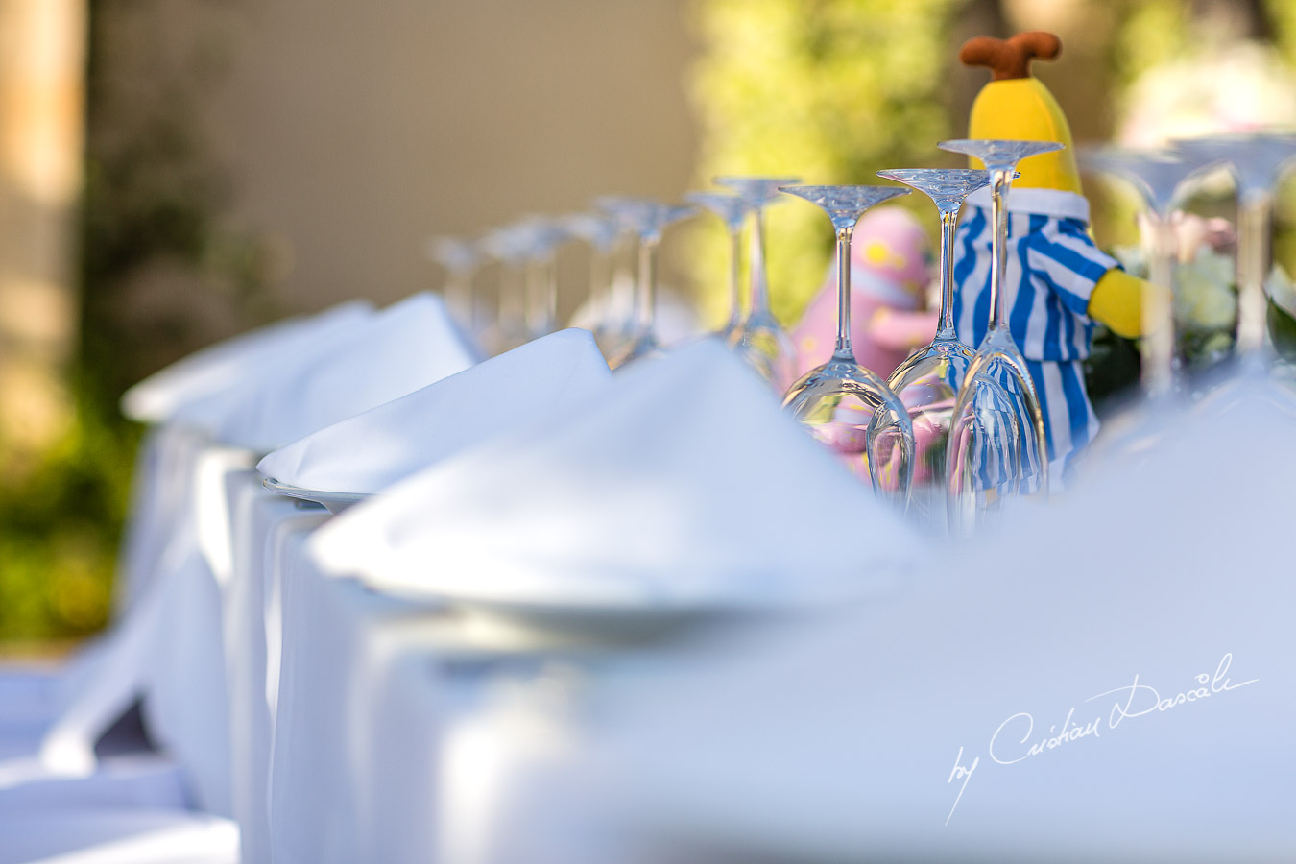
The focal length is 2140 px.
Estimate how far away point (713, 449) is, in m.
0.957
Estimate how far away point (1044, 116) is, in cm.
150.2
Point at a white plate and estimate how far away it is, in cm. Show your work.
Pixel: (317, 495)
Opposite edges: (261, 483), (372, 496)
Size in the image = √((372 - 261)² + (496 - 483)²) = 112 px
Physical size ≈ 6.3 cm
Distance from the camera = focal length · physical size / size in the image = 2140 · 6.3 / 112 = 120.4 cm
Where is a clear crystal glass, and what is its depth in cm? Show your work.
Pixel: (996, 375)
Opposite edges: (970, 527), (1004, 143)
Size in the image = √((1004 - 970)² + (527 - 143)²) = 386 px
Physical size ≈ 21.8 cm
Distance from the camera = focal length · physical size / size in the image = 2140 · 21.8 / 386 = 120.9 cm
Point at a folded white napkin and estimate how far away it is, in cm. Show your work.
Pixel: (636, 507)
Opposite edges: (319, 533), (869, 492)
Size in the image = √((869 - 319)² + (533 - 492)²) = 552 px
Physical size ≈ 24.4 cm
Distance from the camera = focal length · physical size / size in the image = 2140 · 24.4 / 552 = 94.6 cm
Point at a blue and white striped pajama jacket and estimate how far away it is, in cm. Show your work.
Pixel: (1037, 300)
Opposite edges: (1011, 192), (1063, 474)
Size in the image = √((1063 - 1011)² + (474 - 192)²) = 287 px
Physical size ≈ 19.2 cm
Distance from the camera = focal length · physical size / size in the image = 2140 · 19.2 / 287 = 143.2 cm
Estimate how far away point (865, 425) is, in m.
1.243
